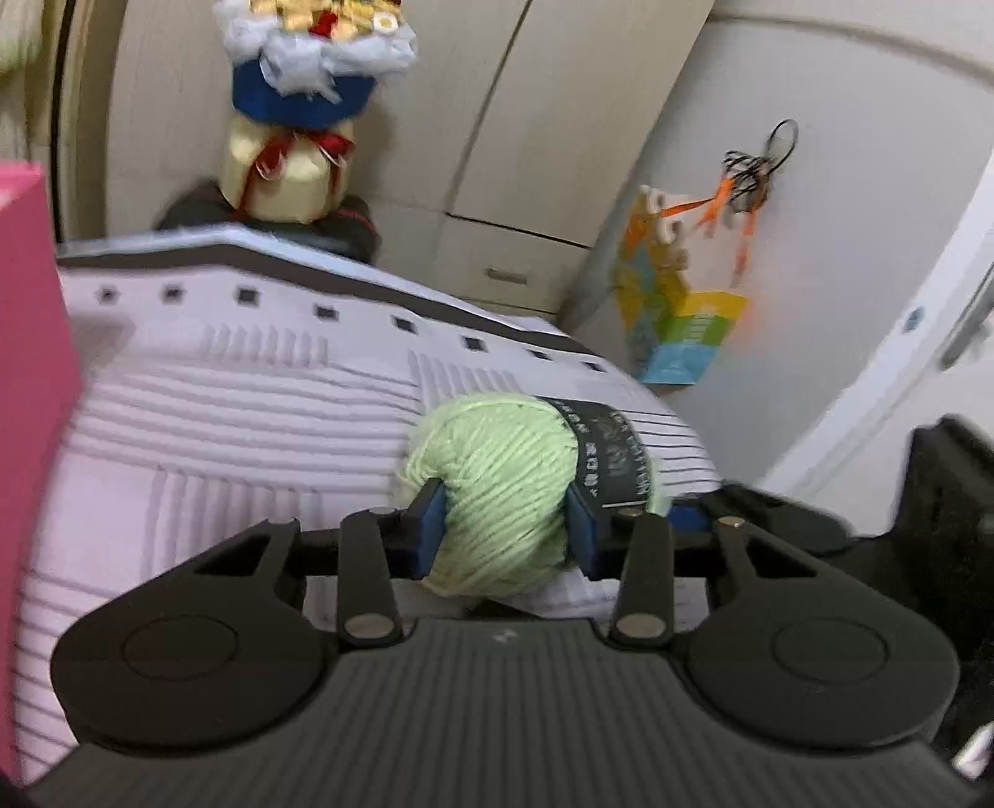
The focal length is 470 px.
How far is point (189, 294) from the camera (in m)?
0.242
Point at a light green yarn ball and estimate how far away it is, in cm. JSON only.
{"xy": [502, 452], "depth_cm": 14.9}
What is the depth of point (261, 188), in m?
0.525
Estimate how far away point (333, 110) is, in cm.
48.1
